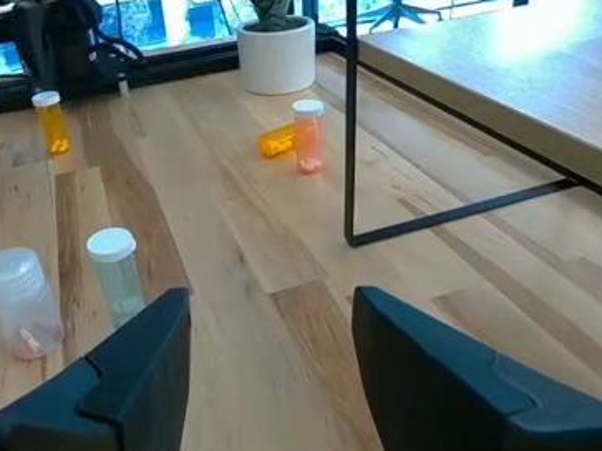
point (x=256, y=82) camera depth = 0.66 m
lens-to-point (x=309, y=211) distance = 0.44 m
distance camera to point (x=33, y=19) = 0.49 m
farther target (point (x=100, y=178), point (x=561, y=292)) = point (x=100, y=178)
